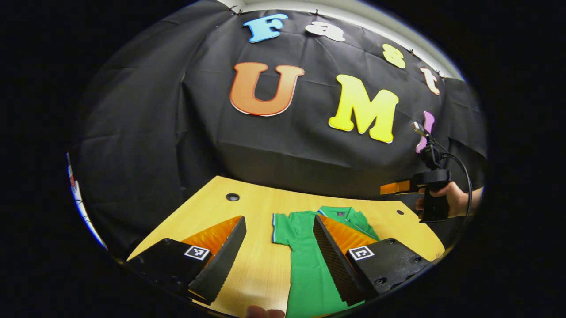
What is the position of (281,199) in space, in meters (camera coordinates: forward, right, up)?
(0.534, -0.002, -0.166)

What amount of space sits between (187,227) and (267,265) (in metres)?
0.22

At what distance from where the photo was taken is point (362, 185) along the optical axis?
23.55 inches

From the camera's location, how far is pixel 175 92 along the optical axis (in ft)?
1.34

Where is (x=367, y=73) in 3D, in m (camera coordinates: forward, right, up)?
(0.448, 0.402, 0.479)

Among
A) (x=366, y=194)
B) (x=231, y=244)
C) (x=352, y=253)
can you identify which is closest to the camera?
(x=352, y=253)

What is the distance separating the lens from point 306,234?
351 millimetres

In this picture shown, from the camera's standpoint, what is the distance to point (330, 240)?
3.66 inches

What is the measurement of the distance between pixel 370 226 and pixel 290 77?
72.8cm

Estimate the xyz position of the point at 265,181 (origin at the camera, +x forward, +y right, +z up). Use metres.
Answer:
(0.615, -0.076, -0.099)

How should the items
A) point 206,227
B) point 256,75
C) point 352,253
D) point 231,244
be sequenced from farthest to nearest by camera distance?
point 256,75 > point 206,227 > point 231,244 > point 352,253

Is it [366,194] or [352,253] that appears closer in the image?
[352,253]

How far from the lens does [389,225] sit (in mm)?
384

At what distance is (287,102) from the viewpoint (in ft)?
1.71

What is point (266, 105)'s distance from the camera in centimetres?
52.4

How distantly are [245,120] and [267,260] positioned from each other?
54.2 cm

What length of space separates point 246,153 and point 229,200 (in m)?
0.23

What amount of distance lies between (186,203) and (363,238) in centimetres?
46.0

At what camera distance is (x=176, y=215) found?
0.29 m

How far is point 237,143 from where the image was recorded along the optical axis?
0.56 metres

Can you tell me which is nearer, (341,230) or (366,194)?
(341,230)

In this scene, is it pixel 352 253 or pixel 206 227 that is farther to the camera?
pixel 206 227

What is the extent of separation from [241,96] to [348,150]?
516 mm
